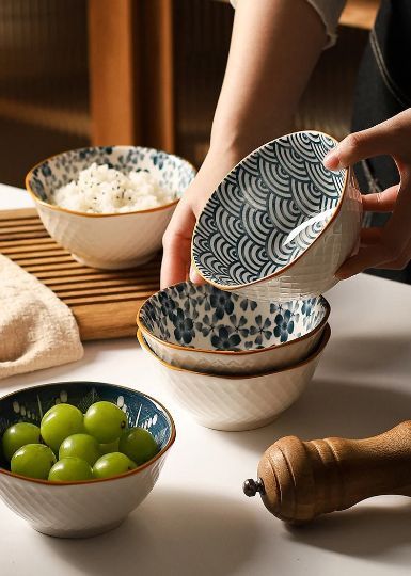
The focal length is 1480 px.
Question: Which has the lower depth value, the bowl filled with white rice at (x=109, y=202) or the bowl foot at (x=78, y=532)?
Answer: The bowl foot

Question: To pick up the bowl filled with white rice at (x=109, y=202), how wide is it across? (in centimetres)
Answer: About 11.3cm

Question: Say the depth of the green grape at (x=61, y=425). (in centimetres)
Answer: About 79.9cm

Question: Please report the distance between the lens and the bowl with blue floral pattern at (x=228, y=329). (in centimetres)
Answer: About 97.6cm

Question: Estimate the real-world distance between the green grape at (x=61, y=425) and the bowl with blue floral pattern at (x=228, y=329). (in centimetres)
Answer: About 20.6cm

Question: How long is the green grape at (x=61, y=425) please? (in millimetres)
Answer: About 25mm

